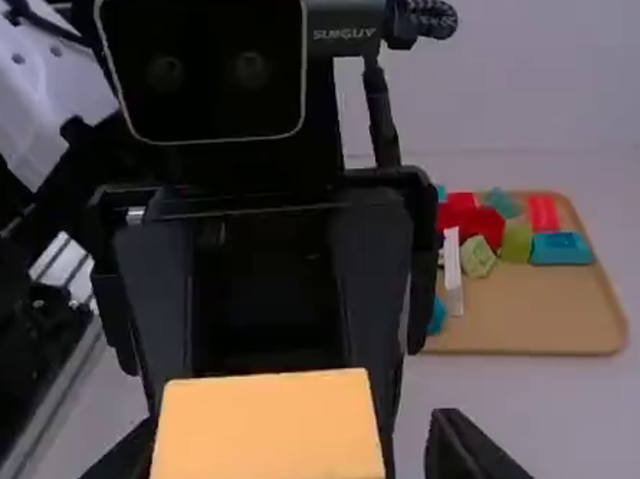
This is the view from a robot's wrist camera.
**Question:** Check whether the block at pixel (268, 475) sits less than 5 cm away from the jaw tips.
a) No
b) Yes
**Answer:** b

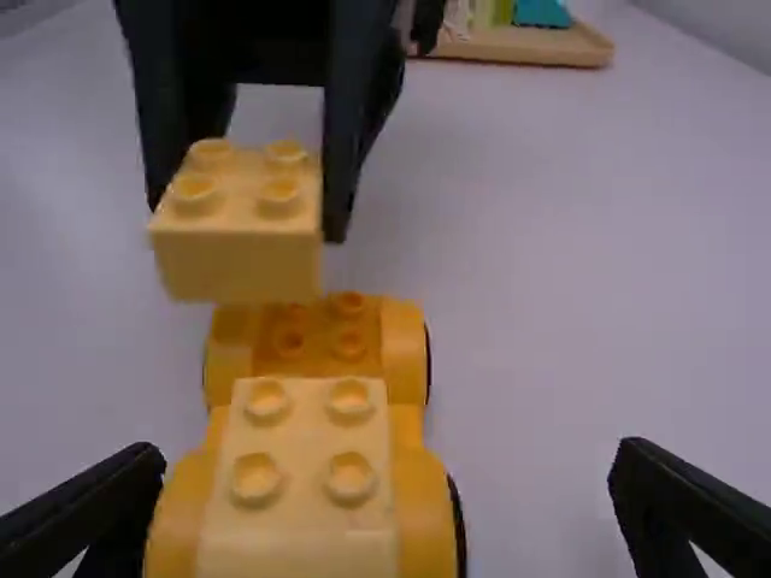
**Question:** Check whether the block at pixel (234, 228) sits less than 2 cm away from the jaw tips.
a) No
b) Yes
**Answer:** a

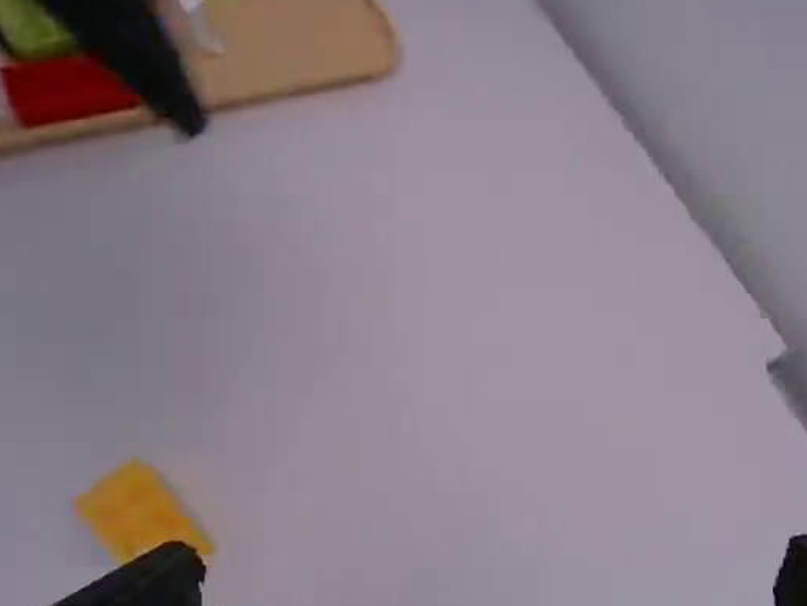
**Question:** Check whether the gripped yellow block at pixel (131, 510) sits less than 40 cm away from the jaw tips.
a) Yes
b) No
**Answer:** a

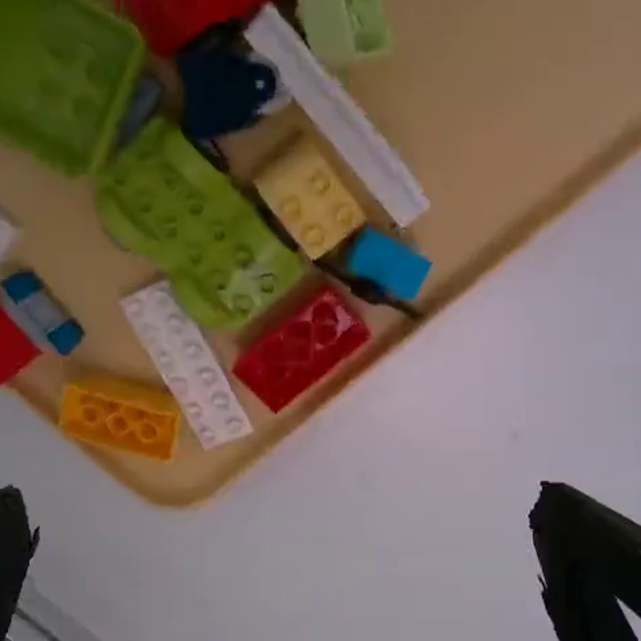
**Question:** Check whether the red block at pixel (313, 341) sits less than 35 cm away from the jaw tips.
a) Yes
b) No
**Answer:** a

